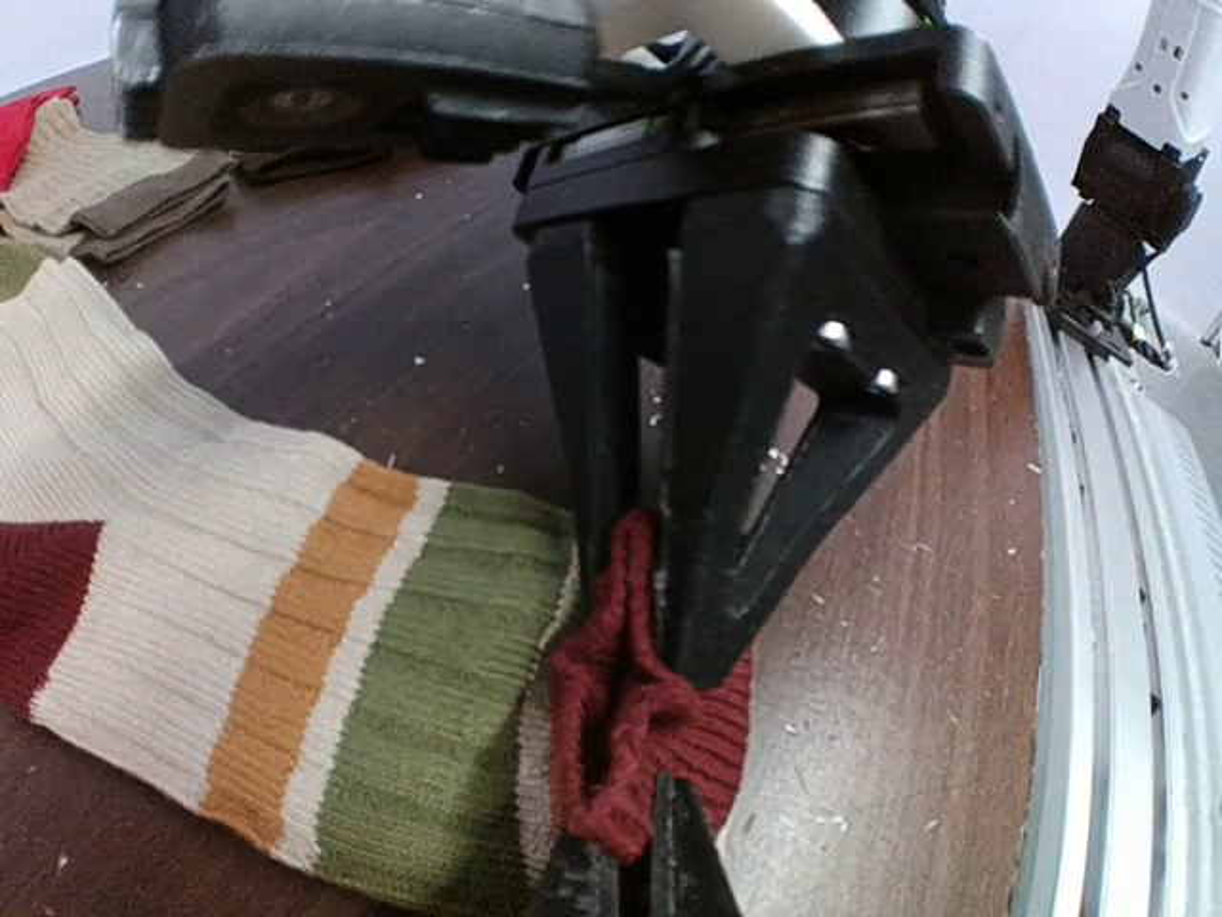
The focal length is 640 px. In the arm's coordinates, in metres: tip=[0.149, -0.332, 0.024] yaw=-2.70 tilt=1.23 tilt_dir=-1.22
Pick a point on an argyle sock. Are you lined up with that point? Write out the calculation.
Argyle sock: at (277, 625)
Spot straight below the gripper: (634, 805)
Offset right in the picture ≈ -0.066 m
Offset up in the picture ≈ 0.024 m
Picture right, in the arm's axes = (cos(yaw), sin(yaw)) = (cos(-2.70), sin(-2.70)) = (-0.904, -0.427)
Picture up, in the arm's axes = (-sin(yaw), cos(yaw)) = (0.427, -0.904)
Move = offset right × picture right + offset up × picture up = -0.066 × (-0.904, -0.427) + 0.024 × (0.427, -0.904) = (0.070, 0.006) m
Target = tip + move = (0.149, -0.332) + (0.070, 0.006) = (0.219, -0.326) m
Distance to move = √(0.070² + 0.006²) = 0.070 m
Lined up (within 0.02 m)? 0.070 ≥ 0.02, so no
